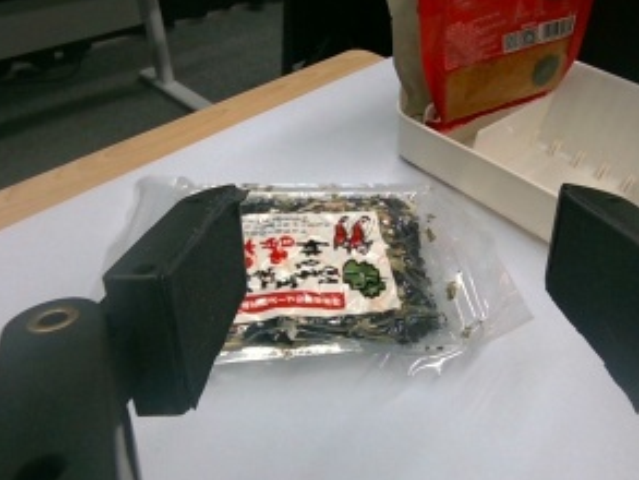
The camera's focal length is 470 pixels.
Input: Which lies at a shorter distance from the camera: the spot at (240, 16) or the spot at (136, 315)?
Output: the spot at (136, 315)
Input: Which lies at a shorter distance from the camera: the spot at (291, 321) or the spot at (16, 345)?
Output: the spot at (16, 345)
Input: Which lies at a shorter distance from the camera: the spot at (254, 345) or the spot at (206, 33)?
Output: the spot at (254, 345)
Input: Find out if the spot at (164, 317) is farther than 5 cm from the camera
Return a boolean.
Output: true
